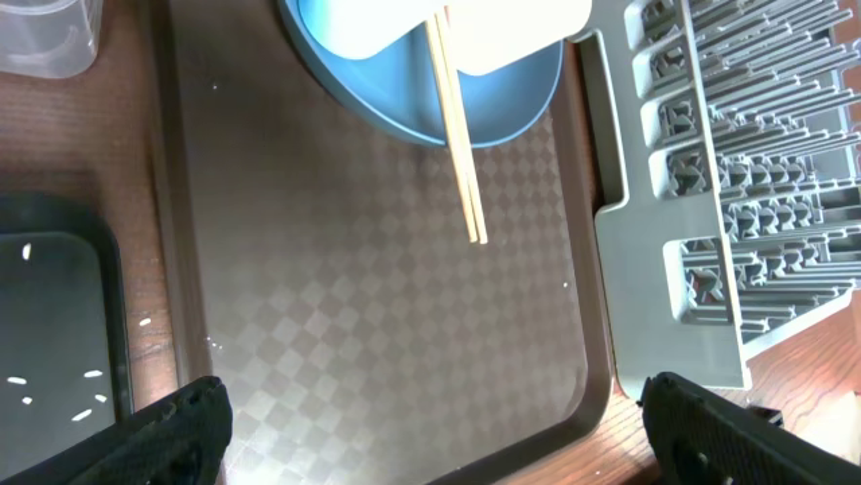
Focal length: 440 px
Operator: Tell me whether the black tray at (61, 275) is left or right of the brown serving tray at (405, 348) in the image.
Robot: Left
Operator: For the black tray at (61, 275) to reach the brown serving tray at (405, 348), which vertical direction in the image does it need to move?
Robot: Down
